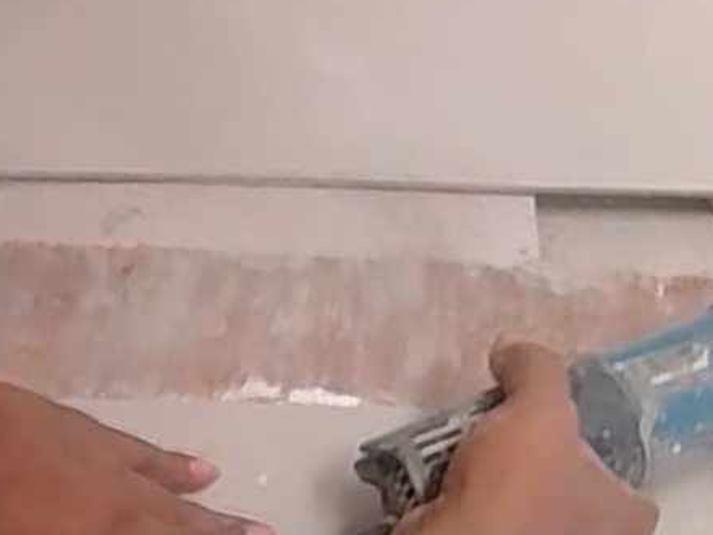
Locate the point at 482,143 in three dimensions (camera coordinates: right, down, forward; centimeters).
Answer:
(7.1, -7.0, 63.8)

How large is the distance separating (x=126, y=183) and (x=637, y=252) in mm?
283

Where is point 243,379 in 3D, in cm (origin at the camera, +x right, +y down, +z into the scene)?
(-5.4, 5.3, 53.8)

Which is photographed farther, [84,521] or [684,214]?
[684,214]

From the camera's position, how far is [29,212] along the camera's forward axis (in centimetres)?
59.1

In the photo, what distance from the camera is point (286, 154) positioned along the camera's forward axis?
2.052 feet

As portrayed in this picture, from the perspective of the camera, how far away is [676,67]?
2.256ft

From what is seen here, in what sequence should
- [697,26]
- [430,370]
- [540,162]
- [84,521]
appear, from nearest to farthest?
1. [84,521]
2. [430,370]
3. [540,162]
4. [697,26]

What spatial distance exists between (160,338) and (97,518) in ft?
0.48

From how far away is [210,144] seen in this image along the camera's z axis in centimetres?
62.3

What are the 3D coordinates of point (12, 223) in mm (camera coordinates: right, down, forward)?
(-179, -23, 588)

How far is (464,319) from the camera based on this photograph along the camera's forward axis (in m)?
0.56

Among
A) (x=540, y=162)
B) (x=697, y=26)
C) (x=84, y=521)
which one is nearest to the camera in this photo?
(x=84, y=521)

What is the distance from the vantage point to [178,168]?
0.61 m

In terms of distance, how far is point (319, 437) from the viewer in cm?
51.8

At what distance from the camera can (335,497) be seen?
1.641 ft

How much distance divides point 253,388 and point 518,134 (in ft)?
0.73

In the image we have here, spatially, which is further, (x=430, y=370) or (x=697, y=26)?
(x=697, y=26)

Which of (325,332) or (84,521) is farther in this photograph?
(325,332)

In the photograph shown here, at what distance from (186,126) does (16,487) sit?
28.2 centimetres

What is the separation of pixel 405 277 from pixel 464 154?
3.67 inches

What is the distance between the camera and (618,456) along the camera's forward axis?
1.420ft

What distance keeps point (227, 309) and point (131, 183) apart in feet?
0.32
